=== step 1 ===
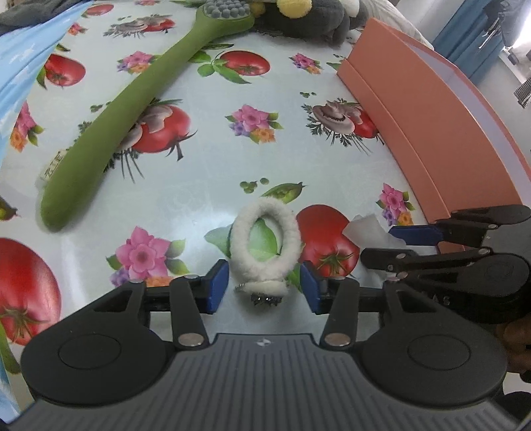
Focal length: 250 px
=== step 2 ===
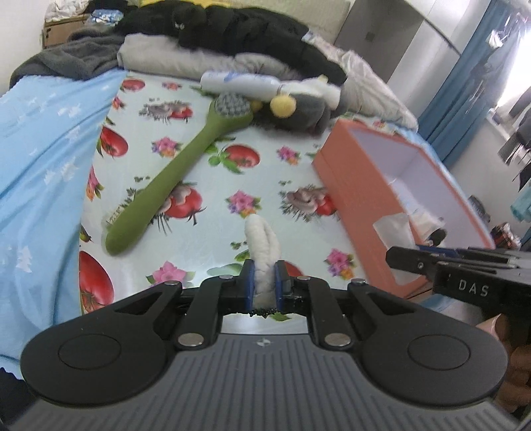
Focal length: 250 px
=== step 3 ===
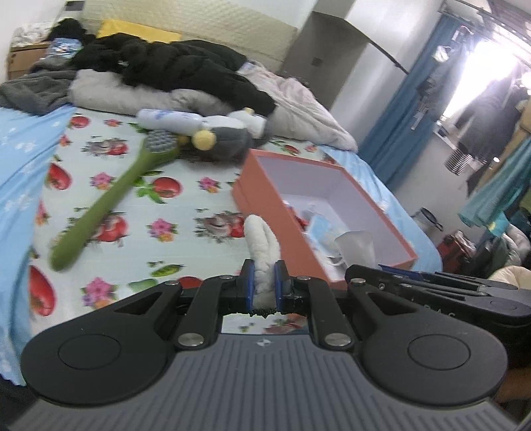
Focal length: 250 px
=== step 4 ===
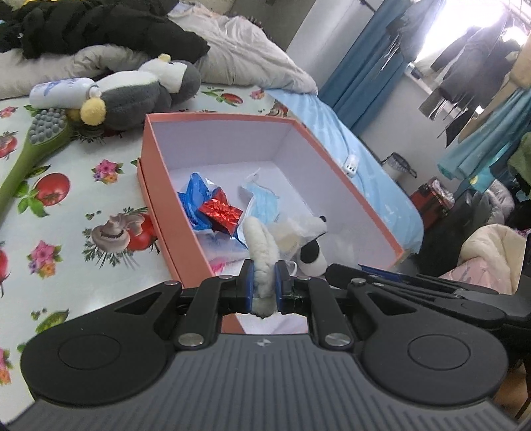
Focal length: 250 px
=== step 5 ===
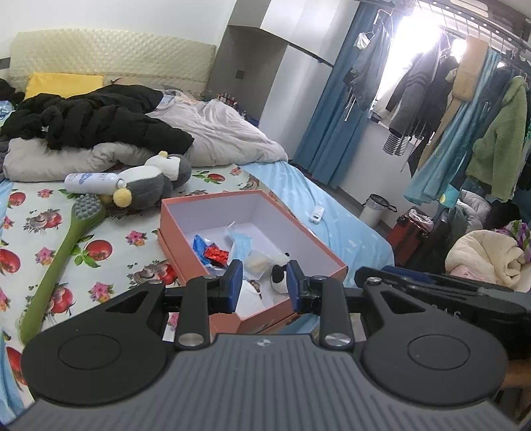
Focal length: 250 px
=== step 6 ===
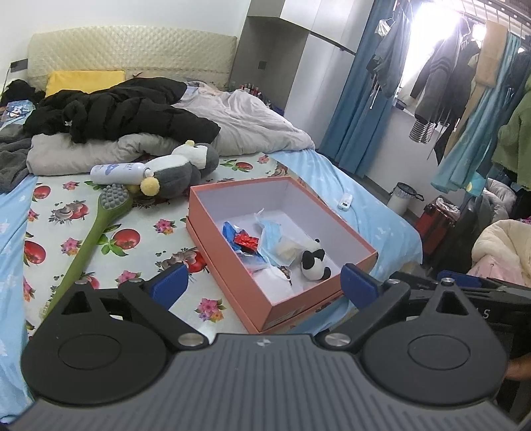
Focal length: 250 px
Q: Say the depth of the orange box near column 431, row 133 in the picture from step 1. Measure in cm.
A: Roughly 23.1 cm.
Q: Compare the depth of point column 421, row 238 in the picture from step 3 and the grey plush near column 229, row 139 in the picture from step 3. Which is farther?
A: Point column 421, row 238 in the picture from step 3 is further.
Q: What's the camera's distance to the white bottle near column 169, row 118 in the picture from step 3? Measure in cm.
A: The camera is 57.8 cm from the white bottle near column 169, row 118 in the picture from step 3.
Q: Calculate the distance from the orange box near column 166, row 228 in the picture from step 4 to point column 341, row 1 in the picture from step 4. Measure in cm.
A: Close to 223.3 cm.
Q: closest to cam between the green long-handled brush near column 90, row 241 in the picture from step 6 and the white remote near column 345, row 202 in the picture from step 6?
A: The green long-handled brush, it seems.
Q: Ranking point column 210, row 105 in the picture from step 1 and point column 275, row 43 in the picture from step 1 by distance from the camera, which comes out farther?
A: Point column 275, row 43 in the picture from step 1, it's more distant.
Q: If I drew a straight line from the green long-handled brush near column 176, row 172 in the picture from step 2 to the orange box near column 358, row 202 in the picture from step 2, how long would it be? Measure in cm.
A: Roughly 30.3 cm in a straight line.
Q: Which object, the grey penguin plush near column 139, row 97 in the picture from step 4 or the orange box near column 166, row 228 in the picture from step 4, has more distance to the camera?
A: That would be the grey penguin plush.
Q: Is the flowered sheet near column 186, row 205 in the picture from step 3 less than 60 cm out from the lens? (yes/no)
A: yes
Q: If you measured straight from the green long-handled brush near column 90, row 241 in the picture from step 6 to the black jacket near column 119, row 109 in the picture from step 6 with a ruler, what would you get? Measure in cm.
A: ~54.6 cm
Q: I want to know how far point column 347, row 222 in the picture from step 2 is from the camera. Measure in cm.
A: 42.8 cm or so.
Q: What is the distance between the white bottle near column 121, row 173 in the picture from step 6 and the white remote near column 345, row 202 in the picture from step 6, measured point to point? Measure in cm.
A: Close to 76.8 cm.
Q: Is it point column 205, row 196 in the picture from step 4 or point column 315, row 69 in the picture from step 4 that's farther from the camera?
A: I'd go with point column 315, row 69 in the picture from step 4.
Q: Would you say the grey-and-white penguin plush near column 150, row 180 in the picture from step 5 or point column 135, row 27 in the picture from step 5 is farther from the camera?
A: Point column 135, row 27 in the picture from step 5.
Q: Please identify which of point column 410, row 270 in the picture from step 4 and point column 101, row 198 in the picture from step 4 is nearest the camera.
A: Point column 101, row 198 in the picture from step 4, by the look of it.
